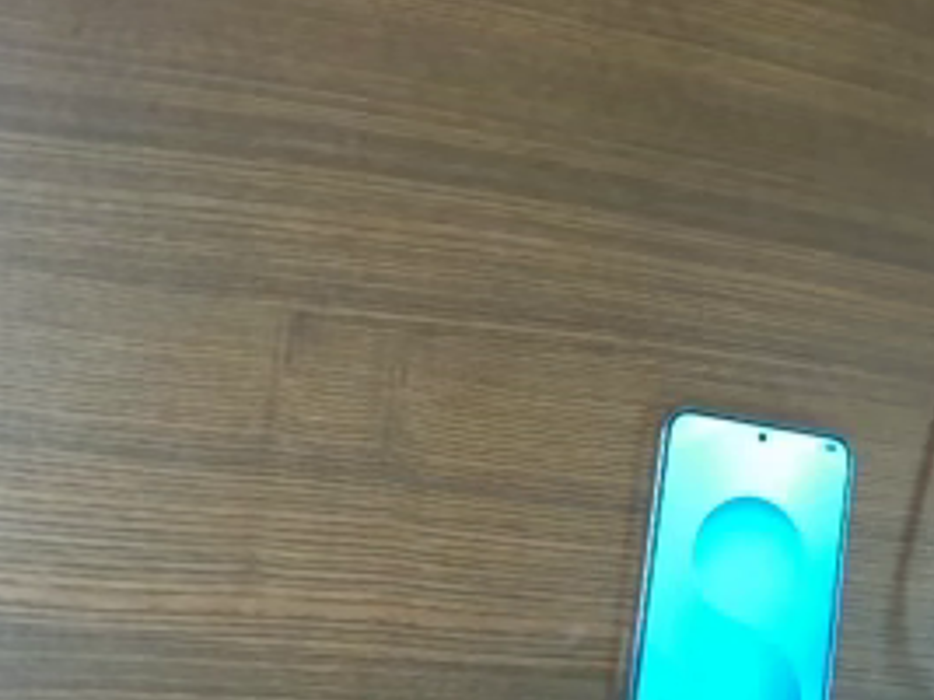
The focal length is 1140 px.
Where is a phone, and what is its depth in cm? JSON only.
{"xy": [736, 649], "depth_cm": 37.9}
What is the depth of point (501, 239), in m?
0.378
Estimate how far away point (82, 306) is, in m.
0.336
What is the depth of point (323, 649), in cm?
34.8
